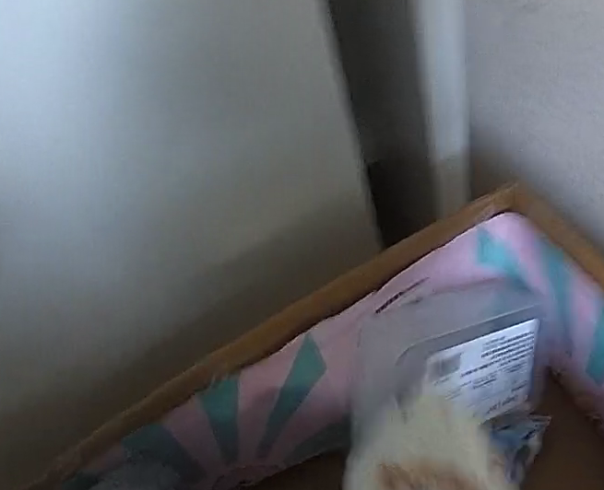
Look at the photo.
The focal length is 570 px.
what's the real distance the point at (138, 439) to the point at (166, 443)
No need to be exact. About 11mm
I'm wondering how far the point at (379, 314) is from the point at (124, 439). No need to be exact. About 102mm
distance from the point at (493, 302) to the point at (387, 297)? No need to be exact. About 40mm
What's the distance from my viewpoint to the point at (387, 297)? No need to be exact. About 191mm
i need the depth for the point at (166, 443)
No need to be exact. About 195mm
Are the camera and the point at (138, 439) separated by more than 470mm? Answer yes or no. No
